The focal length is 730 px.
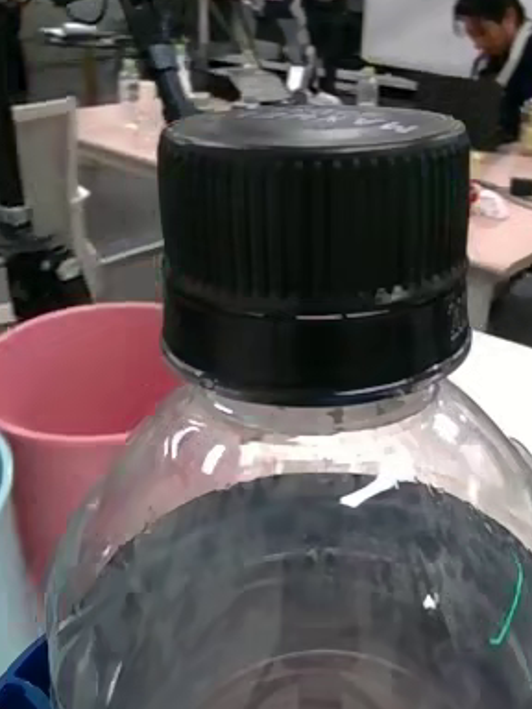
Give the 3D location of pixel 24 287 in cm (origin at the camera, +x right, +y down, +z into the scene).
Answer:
(-29.4, -8.3, 91.7)

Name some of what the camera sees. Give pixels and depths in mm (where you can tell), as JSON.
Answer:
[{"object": "pink bin", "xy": [63, 394], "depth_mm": 520}, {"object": "bottle", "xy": [309, 541]}]

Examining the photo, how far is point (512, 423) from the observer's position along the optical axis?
0.777 meters

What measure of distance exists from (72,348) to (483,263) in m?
1.116

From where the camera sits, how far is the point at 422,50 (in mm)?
6001

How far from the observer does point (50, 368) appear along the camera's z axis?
1.661 feet

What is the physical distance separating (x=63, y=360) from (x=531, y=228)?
1373mm

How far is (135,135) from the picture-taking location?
2.342 metres

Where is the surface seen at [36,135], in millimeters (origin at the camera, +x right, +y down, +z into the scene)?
(-570, -547, 1860)

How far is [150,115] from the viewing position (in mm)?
2570

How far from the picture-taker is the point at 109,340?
1.715ft

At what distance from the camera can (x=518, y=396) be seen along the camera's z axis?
0.832m

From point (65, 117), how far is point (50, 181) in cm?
17.2

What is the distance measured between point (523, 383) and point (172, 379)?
499 millimetres

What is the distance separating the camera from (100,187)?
14.295 ft
